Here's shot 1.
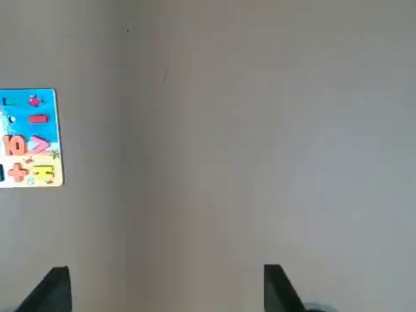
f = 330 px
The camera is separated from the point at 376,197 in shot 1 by 641 mm.
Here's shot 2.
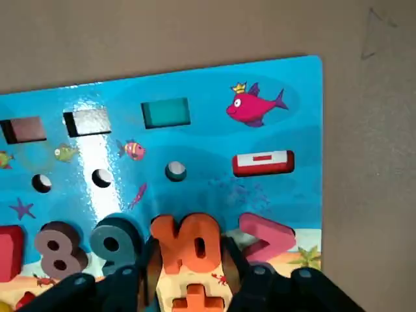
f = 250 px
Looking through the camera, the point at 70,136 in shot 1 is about 587 mm away.
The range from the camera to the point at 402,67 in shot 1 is 598 mm.
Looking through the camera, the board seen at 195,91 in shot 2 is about 133 mm away.
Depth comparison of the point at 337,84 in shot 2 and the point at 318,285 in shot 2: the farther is the point at 337,84 in shot 2.
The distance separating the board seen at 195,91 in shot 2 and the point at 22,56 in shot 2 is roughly 97 mm.
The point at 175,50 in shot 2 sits 131 mm from the camera.
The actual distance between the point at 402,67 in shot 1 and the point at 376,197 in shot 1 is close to 239 mm.
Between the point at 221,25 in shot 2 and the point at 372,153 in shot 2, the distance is 107 mm.
